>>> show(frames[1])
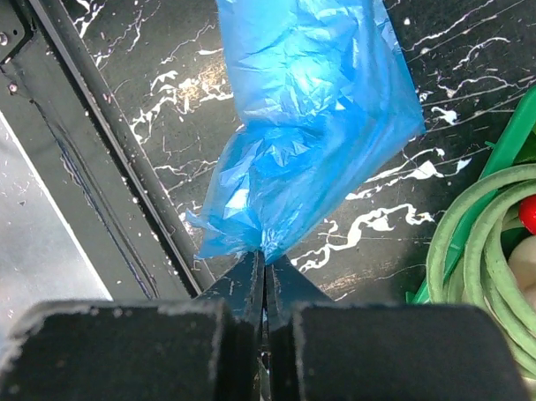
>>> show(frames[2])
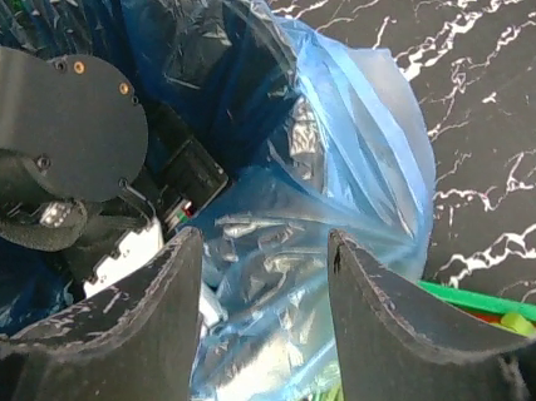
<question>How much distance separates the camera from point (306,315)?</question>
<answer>I'd say 181 mm.</answer>
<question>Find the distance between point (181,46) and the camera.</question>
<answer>I'd estimate 254 mm.</answer>
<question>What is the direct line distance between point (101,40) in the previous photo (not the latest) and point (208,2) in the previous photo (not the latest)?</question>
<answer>Around 133 mm.</answer>
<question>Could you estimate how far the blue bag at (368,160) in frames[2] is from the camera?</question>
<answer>178 mm or so.</answer>
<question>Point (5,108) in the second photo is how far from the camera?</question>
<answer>Close to 159 mm.</answer>
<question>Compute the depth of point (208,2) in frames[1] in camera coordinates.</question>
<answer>I'd estimate 320 mm.</answer>
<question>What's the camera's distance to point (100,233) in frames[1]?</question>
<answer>Depth: 442 mm.</answer>
